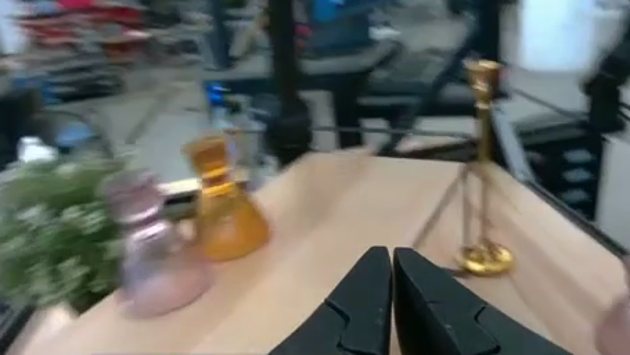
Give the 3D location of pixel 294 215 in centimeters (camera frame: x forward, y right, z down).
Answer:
(41.7, -1.8, 3.5)

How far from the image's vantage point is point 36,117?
121.12 inches

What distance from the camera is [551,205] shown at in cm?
62.3

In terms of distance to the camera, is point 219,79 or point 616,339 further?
point 219,79

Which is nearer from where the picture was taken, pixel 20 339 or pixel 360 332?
pixel 360 332

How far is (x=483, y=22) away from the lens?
703 millimetres

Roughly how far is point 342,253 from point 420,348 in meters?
0.275

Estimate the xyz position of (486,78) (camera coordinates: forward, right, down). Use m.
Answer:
(0.442, 0.174, -0.100)

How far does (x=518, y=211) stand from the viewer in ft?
2.062

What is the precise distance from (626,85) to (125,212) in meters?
0.875

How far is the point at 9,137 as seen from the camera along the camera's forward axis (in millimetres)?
3036

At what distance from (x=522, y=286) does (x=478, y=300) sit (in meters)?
0.489

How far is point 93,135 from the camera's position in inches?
120.42

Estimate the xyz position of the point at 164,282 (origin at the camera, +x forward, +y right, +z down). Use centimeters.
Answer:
(31.3, -10.2, 7.2)

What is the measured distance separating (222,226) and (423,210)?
0.172 metres

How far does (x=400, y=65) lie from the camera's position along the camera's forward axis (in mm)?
1078

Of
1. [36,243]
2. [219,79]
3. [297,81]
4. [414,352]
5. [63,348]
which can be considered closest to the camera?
[414,352]

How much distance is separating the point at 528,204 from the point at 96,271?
560mm

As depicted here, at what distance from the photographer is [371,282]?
0.083 m

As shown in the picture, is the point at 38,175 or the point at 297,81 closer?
the point at 38,175

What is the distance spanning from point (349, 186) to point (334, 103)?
2.034 ft

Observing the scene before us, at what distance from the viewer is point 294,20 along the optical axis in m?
0.652

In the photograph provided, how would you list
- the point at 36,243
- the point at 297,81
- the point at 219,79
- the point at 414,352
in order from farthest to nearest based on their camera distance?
the point at 219,79 → the point at 297,81 → the point at 36,243 → the point at 414,352
